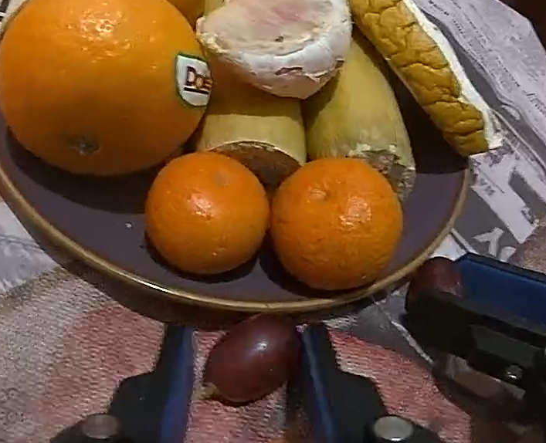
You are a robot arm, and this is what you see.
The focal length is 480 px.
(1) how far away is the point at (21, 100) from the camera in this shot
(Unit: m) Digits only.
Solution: 0.107
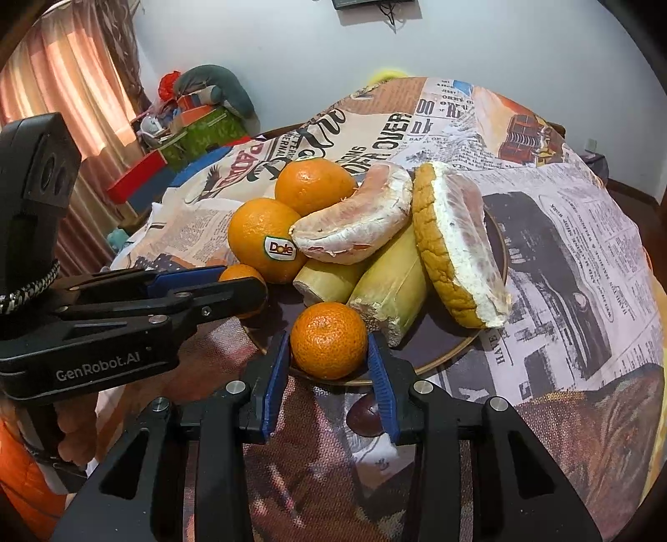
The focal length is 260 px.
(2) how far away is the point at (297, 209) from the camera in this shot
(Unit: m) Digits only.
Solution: 0.175
